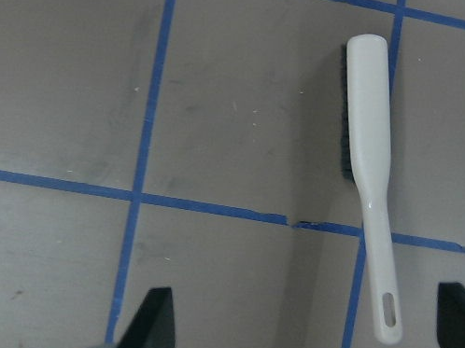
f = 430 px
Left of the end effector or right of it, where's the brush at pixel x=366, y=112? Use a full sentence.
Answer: Relative to my fingers, the brush is on my right.
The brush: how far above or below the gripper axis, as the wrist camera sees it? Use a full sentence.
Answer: In tool coordinates, the vertical delta from the gripper's pointing axis to the brush is 2.3 inches up.
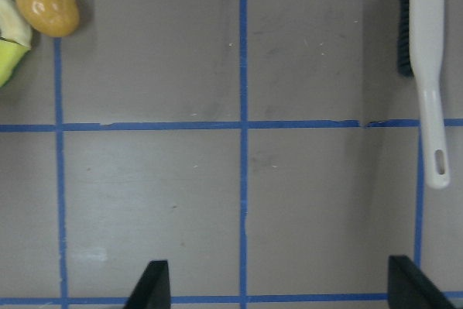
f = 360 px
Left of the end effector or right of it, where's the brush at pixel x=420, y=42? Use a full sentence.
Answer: Relative to my fingers, the brush at pixel x=420, y=42 is on my right.
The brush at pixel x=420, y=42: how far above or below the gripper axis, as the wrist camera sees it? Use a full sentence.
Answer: In tool coordinates, the vertical delta from the gripper's pointing axis to the brush at pixel x=420, y=42 is 5.5 inches up.
